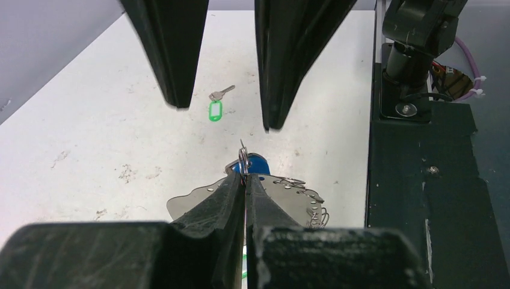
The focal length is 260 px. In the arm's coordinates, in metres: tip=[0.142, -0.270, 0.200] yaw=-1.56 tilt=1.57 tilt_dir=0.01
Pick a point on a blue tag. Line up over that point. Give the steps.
Blue tag: pixel (257, 162)
Going straight down, the gripper lands at: (270, 267)
Gap right in the image ≈ 0.008 m (measured in the arm's xy plane; from this camera angle, the point appears left of the landing spot)
Gap up in the image ≈ 0.008 m
Image right, in the arm's axes = (cos(yaw), sin(yaw)) = (cos(-1.56), sin(-1.56)) = (0.011, -1.000)
Image up, in the arm's axes = (-sin(yaw), cos(yaw)) = (1.000, 0.011)
Move = gap right · image right + gap up · image up = 0.008 · (0.011, -1.000) + 0.008 · (1.000, 0.011) = (0.008, -0.008) m
Goal = tip + move = (0.142, -0.270) + (0.008, -0.008) = (0.150, -0.278) m
Distance to move = √(0.008² + (-0.008)²) = 0.011 m
Lined up to begin with (within 0.02 m)? 0.011 < 0.02, so yes
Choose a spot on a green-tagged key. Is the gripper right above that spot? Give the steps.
Green-tagged key: pixel (216, 111)
Going straight down, the gripper lands at: (270, 267)
Gap right in the image ≈ -0.089 m
Gap up in the image ≈ 0.261 m
Image right, in the arm's axes = (cos(yaw), sin(yaw)) = (cos(-1.56), sin(-1.56)) = (0.011, -1.000)
Image up, in the arm's axes = (-sin(yaw), cos(yaw)) = (1.000, 0.011)
Move = gap right · image right + gap up · image up = -0.089 · (0.011, -1.000) + 0.261 · (1.000, 0.011) = (0.260, 0.092) m
Goal = tip + move = (0.142, -0.270) + (0.260, 0.092) = (0.402, -0.178) m
Distance to move = √(0.260² + 0.092²) = 0.276 m
Lined up (within 0.02 m)? 0.276 ≥ 0.02, so no
